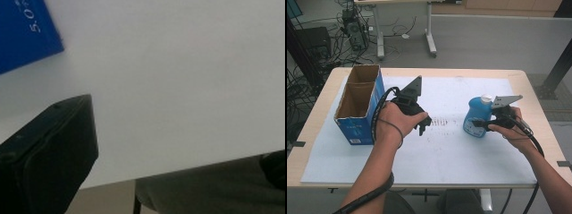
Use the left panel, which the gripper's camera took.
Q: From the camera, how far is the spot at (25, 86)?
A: 27.0 centimeters.
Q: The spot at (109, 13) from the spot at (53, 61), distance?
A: 6.5 centimeters.
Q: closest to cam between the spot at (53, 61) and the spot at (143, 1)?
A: The spot at (143, 1).
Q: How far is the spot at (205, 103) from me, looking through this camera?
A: 24.2 centimeters.
